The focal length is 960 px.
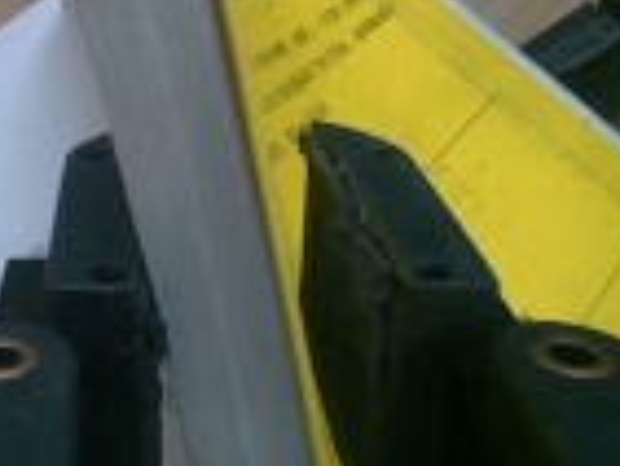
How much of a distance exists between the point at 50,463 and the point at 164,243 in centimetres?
2.8

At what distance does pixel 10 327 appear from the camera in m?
0.073

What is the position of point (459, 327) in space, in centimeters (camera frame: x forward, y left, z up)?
(8.0, -1.1, -0.7)

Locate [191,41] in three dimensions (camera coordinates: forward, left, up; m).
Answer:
(0.077, 0.010, 0.016)

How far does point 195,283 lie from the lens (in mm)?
84

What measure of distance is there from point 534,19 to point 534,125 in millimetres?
78

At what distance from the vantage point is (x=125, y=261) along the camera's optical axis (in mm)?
81

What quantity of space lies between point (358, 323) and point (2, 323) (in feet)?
0.103

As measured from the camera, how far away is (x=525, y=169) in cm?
18.0

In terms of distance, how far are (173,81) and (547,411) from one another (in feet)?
0.124

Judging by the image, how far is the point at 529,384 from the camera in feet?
0.238

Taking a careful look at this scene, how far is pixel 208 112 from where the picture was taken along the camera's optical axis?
0.079 meters

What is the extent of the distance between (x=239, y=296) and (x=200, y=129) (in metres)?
0.015

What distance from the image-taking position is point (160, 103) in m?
0.080

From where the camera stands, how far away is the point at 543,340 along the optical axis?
0.255 feet

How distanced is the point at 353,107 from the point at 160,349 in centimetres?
9.8

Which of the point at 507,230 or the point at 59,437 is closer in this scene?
the point at 59,437

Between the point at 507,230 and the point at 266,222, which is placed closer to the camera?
the point at 266,222

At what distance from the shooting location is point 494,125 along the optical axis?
182mm

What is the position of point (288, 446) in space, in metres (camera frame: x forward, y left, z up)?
(0.088, 0.002, -0.019)
